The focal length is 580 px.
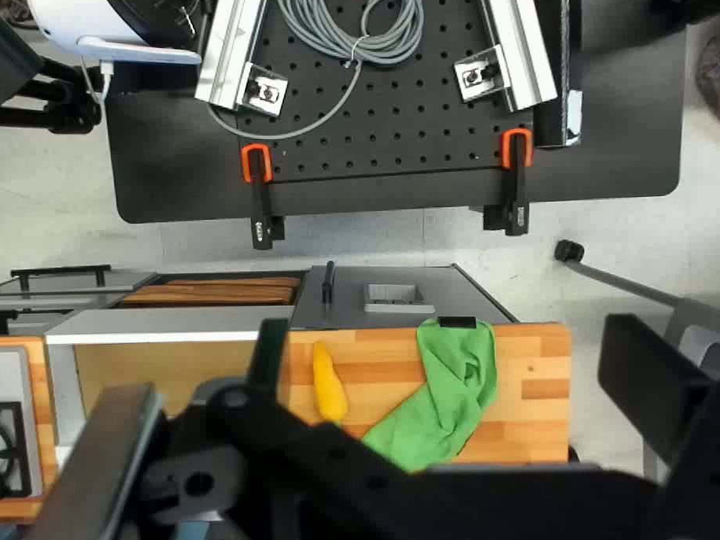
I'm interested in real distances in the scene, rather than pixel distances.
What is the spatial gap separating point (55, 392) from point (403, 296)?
1.909 feet

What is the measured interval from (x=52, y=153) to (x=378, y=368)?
0.959 m

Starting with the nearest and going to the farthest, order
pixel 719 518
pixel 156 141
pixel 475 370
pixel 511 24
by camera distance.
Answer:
pixel 719 518
pixel 511 24
pixel 156 141
pixel 475 370

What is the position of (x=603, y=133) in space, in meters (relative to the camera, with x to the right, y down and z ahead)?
(0.266, -0.150, 0.639)

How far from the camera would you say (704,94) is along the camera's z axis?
1279 mm

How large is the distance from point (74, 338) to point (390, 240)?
2.372 ft

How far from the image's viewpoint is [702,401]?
0.120 m

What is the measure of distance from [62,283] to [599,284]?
120.3 centimetres

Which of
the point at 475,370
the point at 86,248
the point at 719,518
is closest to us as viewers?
the point at 719,518

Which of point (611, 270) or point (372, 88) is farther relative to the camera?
point (611, 270)

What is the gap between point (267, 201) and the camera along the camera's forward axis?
0.644 metres

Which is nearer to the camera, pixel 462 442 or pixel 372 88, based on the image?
pixel 372 88

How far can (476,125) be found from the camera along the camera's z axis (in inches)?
24.71

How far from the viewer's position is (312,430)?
0.096 m

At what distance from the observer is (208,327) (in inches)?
34.30

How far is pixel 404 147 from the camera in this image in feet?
2.077

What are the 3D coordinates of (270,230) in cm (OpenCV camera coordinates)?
(-10.2, -4.5, 65.6)

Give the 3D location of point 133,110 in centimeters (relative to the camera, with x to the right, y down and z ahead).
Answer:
(-25.5, -17.9, 64.7)

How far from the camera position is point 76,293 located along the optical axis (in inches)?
45.89

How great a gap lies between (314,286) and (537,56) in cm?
64.5

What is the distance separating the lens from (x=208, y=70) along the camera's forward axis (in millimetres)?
610

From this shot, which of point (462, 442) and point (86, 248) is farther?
point (86, 248)

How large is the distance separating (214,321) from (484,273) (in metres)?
0.693
